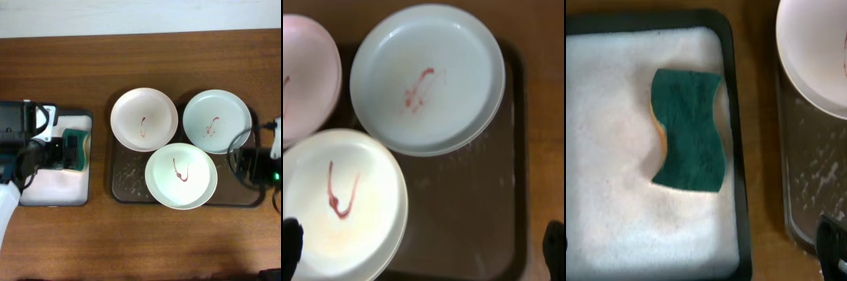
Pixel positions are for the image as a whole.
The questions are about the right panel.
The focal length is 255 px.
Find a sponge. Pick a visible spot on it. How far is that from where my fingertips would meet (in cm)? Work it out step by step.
Where the fingertips would meet: pixel (689, 230), depth ≈ 9.5 cm
Sponge: pixel (688, 128), depth ≈ 24.3 cm
Ahead = object depth - fingertip depth = 24.3 - 9.5 = 14.8 cm
Right of the fingertips ≈ -0.3 cm
Down from the fingertips ≈ -4.6 cm
Total distance = sqrt(ahead^2 + right^2 + down^2) = sqrt(14.8^2 + (-0.3)^2 + (-4.6)^2) = 15.5 cm
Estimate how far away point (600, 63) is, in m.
0.266
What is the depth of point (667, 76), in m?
0.243
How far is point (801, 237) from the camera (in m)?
0.271
